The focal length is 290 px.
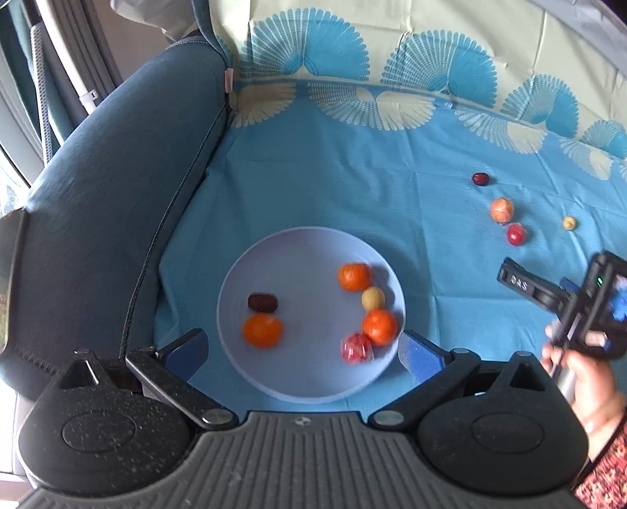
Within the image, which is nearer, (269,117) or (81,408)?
(81,408)

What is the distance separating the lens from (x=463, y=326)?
0.295 metres

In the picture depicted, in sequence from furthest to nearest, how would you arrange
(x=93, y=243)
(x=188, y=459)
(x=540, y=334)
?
(x=540, y=334), (x=93, y=243), (x=188, y=459)

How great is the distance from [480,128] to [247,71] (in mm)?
496

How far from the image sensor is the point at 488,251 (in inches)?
13.58

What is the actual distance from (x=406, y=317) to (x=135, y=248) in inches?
12.40

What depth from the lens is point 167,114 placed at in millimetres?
353

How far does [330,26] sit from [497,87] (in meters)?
0.384

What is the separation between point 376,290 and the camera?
0.303 m

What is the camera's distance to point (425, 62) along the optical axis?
1.484ft

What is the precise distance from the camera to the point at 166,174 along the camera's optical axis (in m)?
0.349

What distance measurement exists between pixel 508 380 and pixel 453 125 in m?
0.571

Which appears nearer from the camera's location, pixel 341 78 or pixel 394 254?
pixel 394 254

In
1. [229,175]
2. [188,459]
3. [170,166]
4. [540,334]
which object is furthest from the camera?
[229,175]

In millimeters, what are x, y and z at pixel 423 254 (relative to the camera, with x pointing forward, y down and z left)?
(349, -8, -150)

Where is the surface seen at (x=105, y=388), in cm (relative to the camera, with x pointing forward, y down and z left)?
(6.1, 3.5, 5.5)

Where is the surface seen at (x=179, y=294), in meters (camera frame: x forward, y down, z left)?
(0.319, 0.039, 0.148)

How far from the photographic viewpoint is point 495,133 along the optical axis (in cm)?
47.0

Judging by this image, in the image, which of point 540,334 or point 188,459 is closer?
point 188,459

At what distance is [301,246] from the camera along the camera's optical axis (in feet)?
1.121

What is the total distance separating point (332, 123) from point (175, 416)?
531 millimetres

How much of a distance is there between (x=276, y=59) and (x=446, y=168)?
15.30 inches

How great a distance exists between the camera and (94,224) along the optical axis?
240mm
